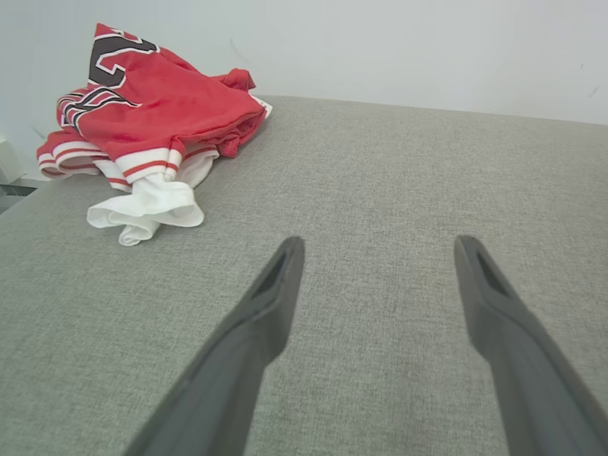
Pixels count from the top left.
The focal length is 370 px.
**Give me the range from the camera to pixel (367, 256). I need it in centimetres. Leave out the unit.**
23

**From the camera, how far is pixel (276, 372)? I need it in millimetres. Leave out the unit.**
184

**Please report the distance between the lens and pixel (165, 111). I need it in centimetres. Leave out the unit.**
33

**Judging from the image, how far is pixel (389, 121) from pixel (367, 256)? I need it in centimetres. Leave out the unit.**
21

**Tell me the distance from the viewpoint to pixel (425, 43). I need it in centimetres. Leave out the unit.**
55

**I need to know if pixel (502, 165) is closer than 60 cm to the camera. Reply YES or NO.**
YES

